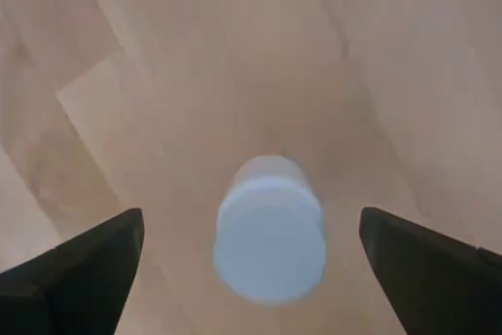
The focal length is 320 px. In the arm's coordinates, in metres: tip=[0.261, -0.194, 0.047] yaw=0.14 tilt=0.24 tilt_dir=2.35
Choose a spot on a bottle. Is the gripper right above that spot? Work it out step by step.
Bottle: at (271, 229)
Where the gripper would land: (247, 228)
Offset right in the picture ≈ 0.007 m
Offset up in the picture ≈ 0.003 m
Picture right, in the arm's axes = (cos(yaw), sin(yaw)) = (cos(0.14), sin(0.14)) = (0.990, 0.140)
Picture up, in the arm's axes = (-sin(yaw), cos(yaw)) = (-0.140, 0.990)
Move = offset right * picture right + offset up * picture up = 0.007 * (0.990, 0.140) + 0.003 * (-0.140, 0.990) = (0.007, 0.004) m
Goal = tip + move = (0.261, -0.194) + (0.007, 0.004) = (0.268, -0.190) m
Distance to move = sqrt(0.007^2 + 0.004^2) = 0.008 m
Lined up (within 0.02 m)? 0.008 < 0.02, so yes
